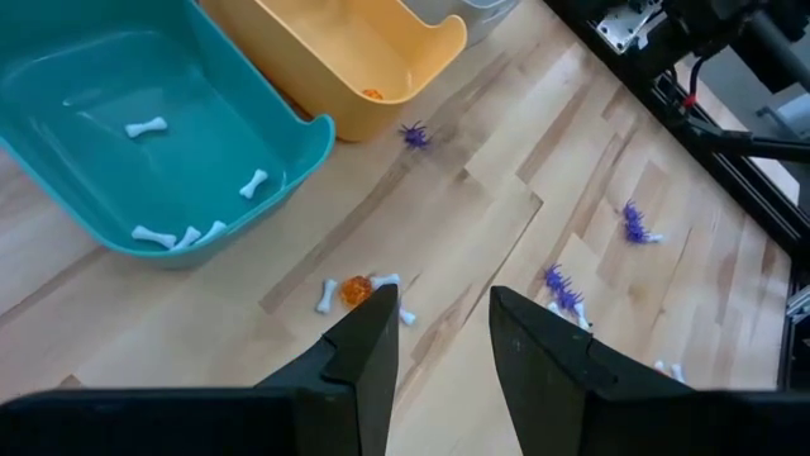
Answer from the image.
Question: To look directly at the teal rectangular plastic bin at (x=114, y=63), should a person sharing the camera's viewpoint turn left or right?
[A] left
[B] right
Answer: [A]

Question: Would a small move of the gripper to the camera's right take it farther from the white bone at (x=260, y=176)?
[A] no
[B] yes
Answer: [B]

Question: Suppose the image is mirrored so that its left and right trade places. Is the white bone at (x=260, y=176) then on the right or left side?
[A] left
[B] right
Answer: [B]

